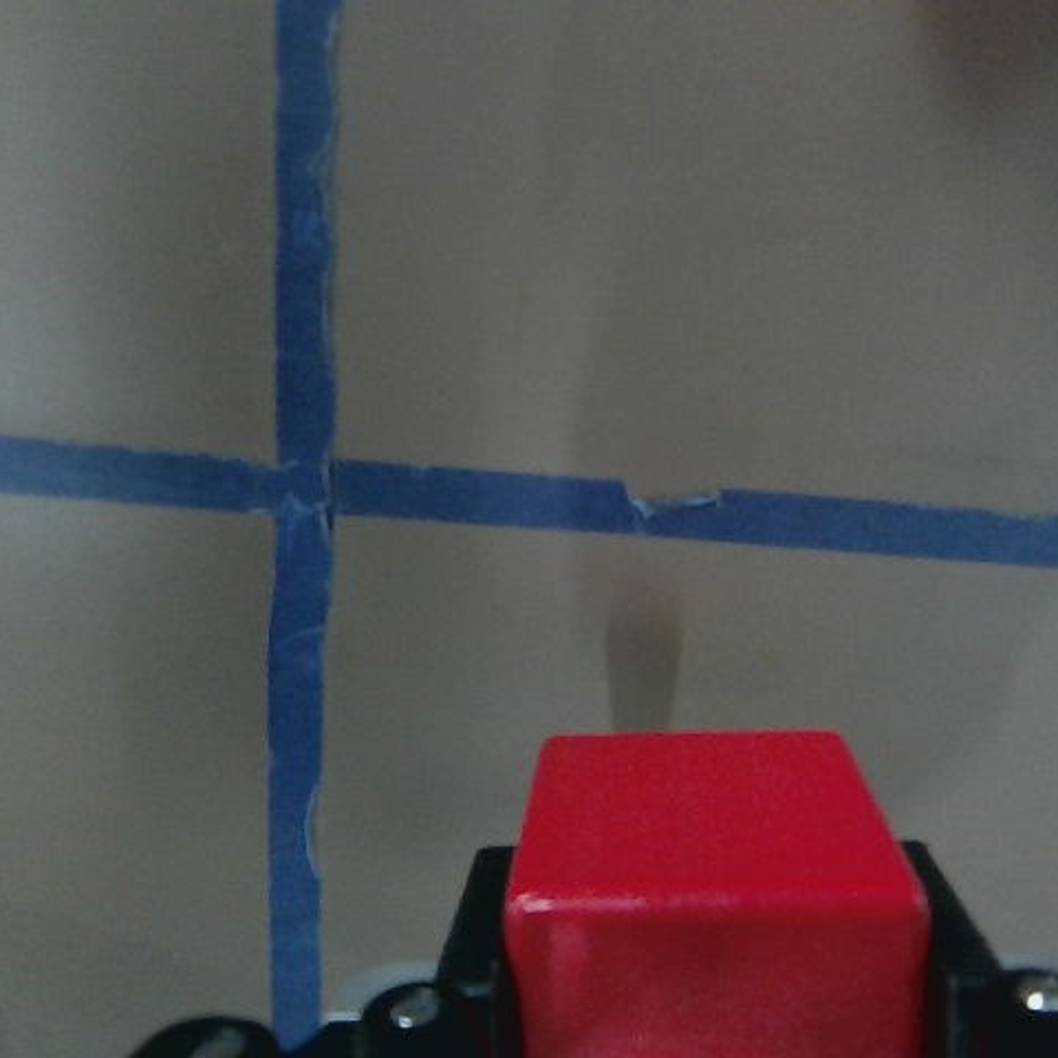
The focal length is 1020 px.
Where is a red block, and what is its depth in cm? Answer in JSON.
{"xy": [715, 898], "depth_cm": 12.9}
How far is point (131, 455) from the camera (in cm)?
17.1
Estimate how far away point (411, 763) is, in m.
0.19
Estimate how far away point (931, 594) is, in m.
0.18
